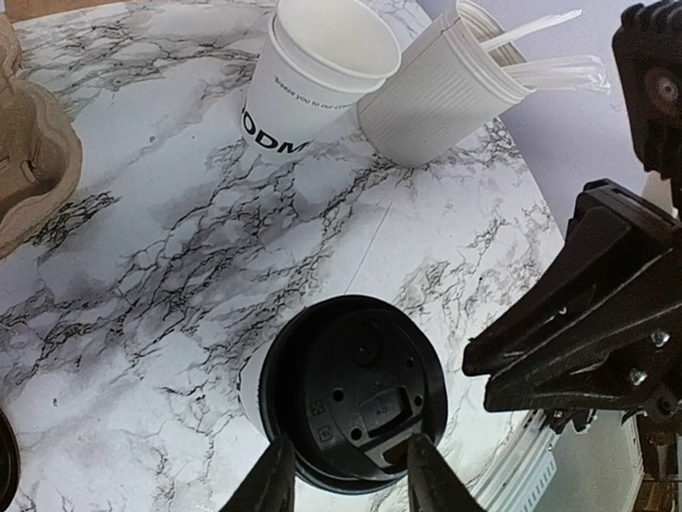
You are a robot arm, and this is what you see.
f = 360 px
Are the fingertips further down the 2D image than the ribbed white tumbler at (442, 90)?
Yes
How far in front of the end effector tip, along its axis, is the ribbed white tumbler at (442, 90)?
24.4 cm
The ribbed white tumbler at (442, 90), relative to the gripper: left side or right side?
Right
